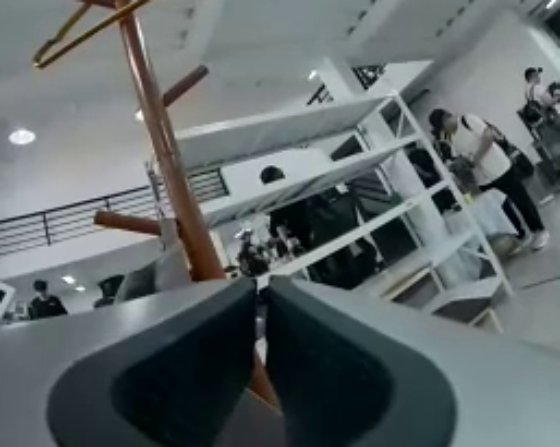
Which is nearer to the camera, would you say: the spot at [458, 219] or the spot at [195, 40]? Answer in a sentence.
In this photo, of the spot at [458, 219] and the spot at [195, 40], the one closer to the camera is the spot at [195, 40].
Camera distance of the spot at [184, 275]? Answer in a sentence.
The spot at [184, 275] sits 0.35 m from the camera.
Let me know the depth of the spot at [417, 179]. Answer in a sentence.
From the lens, the spot at [417, 179] is about 2.91 m away.
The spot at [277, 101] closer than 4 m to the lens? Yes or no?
No.
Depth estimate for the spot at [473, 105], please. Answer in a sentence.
Seen from the camera, the spot at [473, 105] lies at a depth of 4.95 m.
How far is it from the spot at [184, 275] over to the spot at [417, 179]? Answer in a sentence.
The straight-line distance between the spot at [184, 275] and the spot at [417, 179] is 2.93 m.
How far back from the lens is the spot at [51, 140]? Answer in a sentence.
From the lens, the spot at [51, 140] is about 6.70 m away.
